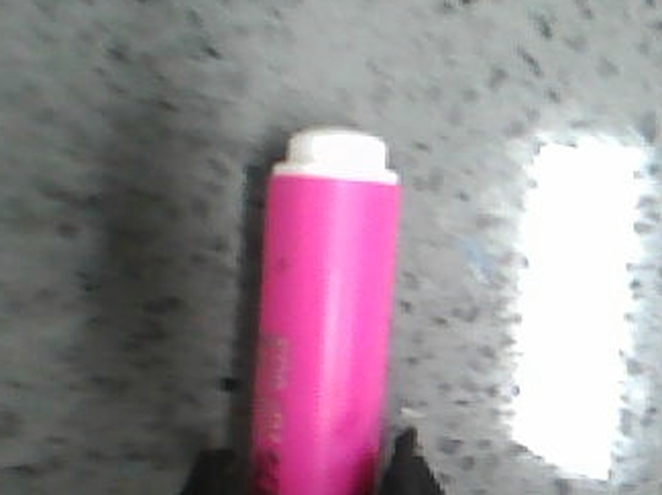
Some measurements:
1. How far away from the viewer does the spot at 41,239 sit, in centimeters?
13.5 cm.
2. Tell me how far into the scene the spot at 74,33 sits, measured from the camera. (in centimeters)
13.5 cm.
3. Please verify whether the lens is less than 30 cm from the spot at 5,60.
Yes.
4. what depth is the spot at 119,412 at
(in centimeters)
13.6 cm.
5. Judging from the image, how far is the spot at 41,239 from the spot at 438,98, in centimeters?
5.7 cm.
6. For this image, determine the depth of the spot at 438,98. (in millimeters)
135 mm.
